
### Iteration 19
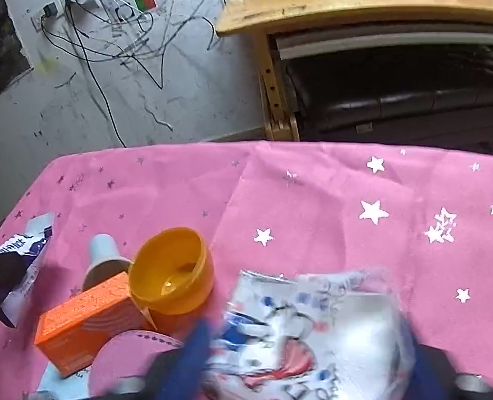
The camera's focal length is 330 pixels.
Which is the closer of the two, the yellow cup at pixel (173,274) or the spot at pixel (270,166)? the yellow cup at pixel (173,274)
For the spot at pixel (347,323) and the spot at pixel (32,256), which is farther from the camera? the spot at pixel (32,256)
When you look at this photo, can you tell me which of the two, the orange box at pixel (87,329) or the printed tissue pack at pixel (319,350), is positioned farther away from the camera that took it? the orange box

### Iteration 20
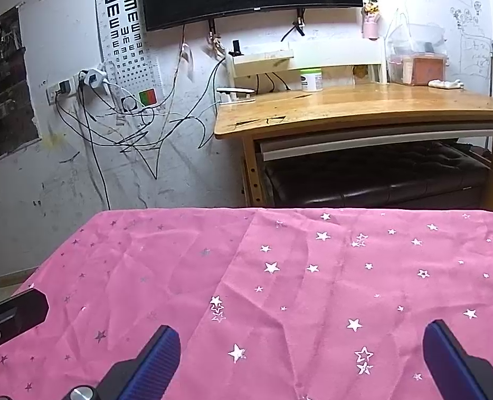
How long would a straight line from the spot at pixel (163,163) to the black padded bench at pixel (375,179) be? roughly 98.8 cm
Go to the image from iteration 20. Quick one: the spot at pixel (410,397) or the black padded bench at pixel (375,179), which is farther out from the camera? the black padded bench at pixel (375,179)
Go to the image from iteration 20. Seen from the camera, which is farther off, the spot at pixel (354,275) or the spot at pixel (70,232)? the spot at pixel (70,232)
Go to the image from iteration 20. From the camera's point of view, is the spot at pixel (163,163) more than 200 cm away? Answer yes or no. no
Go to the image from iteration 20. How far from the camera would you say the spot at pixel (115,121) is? roughly 144.4 cm
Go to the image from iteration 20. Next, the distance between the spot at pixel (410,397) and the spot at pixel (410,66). roughly 150.2 cm
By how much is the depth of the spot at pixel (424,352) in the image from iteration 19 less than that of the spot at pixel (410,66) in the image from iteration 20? 119.4 cm
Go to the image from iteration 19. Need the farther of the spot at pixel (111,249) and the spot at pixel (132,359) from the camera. the spot at pixel (111,249)
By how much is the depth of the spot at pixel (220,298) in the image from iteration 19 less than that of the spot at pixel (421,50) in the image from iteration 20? 119.5 cm
